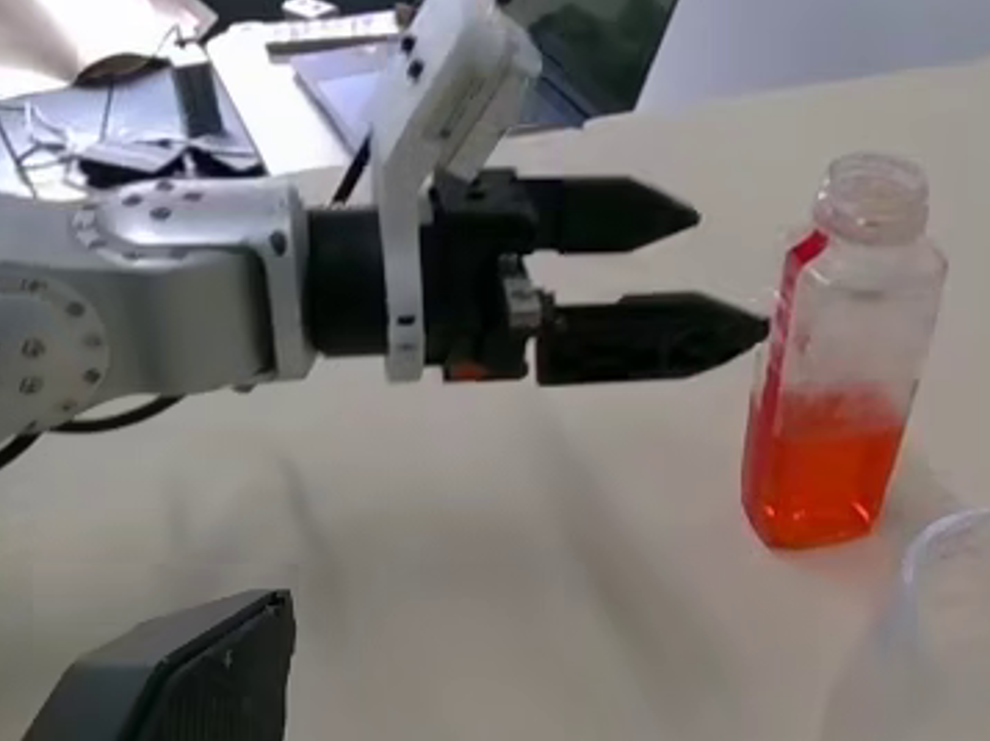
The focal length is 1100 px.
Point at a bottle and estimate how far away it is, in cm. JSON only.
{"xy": [861, 283], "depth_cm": 36.5}
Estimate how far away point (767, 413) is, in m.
0.414
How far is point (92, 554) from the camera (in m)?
0.453
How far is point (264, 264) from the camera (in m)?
0.314
